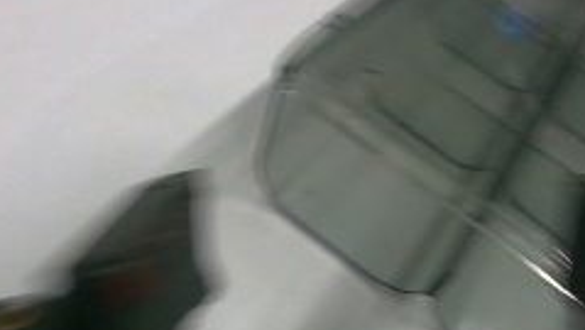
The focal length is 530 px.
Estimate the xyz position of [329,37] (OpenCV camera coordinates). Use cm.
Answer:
(1.0, -3.4, 14.3)

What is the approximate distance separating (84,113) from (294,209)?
0.068 m

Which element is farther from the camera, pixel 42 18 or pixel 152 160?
pixel 42 18

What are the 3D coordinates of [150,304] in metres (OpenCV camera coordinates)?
(-0.018, 0.018, 0.069)

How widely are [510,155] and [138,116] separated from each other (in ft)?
0.427

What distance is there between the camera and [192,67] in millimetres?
183

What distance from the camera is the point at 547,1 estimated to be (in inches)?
9.65

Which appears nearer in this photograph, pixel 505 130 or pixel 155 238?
pixel 155 238

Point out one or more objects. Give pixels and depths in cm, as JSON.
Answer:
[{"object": "box", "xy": [500, 179], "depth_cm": 18.2}]

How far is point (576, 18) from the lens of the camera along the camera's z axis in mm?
243

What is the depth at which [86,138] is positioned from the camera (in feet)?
0.513

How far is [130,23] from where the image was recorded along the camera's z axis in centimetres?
18.9

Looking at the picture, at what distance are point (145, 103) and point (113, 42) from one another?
0.028 meters

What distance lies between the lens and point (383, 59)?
0.204 metres

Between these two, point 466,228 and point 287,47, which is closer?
point 466,228

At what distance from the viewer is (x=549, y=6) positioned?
246 mm

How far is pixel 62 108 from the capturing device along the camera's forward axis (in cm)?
16.1

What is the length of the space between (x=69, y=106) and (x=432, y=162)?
0.379 feet
